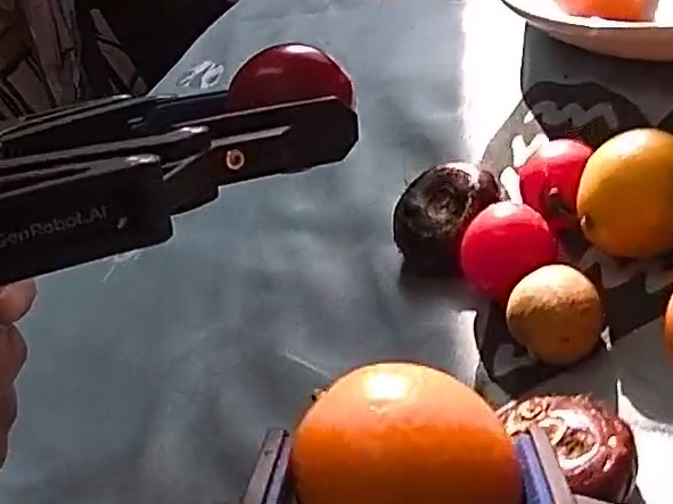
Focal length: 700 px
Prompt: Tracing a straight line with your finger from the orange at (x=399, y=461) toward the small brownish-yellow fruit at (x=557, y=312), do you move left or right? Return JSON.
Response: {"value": "right"}

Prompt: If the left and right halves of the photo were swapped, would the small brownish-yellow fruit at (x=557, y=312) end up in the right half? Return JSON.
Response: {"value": "no"}

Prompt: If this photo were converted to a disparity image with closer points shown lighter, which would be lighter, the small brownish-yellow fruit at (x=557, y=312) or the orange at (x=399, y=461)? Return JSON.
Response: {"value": "the orange"}

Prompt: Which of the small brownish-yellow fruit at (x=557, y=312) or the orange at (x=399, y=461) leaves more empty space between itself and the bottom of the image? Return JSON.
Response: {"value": "the small brownish-yellow fruit"}

